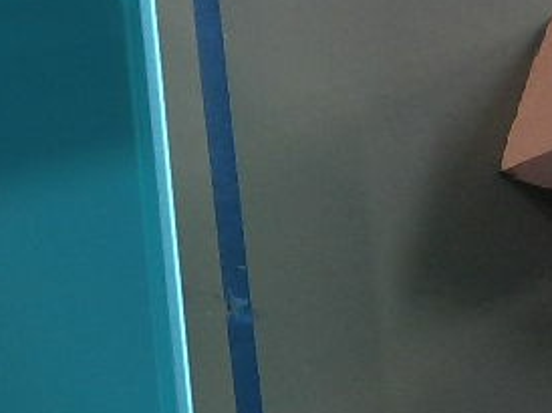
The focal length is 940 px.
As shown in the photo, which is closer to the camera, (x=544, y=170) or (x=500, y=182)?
(x=544, y=170)

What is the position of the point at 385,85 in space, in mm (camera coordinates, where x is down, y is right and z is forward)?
(-45, 40, 368)

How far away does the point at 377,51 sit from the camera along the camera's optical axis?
1.210 ft

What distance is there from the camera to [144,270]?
35.2 cm

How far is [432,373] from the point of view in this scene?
14.23 inches

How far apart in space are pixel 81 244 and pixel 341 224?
0.099m

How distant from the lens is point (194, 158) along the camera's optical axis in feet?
1.178

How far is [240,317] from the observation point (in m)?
0.356

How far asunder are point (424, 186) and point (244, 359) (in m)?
0.094

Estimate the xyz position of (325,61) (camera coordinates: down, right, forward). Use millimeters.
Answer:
(-54, 18, 367)

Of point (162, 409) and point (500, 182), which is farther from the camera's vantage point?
point (500, 182)

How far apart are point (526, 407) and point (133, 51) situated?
0.651 feet

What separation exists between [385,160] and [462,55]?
0.158 ft

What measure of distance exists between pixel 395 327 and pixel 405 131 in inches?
2.90

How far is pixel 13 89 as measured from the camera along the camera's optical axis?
0.352 m

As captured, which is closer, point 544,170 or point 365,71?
point 544,170

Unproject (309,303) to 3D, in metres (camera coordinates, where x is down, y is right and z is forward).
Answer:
(0.037, 0.013, 0.359)

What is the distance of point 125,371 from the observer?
0.349 meters

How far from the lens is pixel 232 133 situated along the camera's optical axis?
361 millimetres

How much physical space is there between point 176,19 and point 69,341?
0.129 metres

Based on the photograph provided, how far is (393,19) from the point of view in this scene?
0.371m
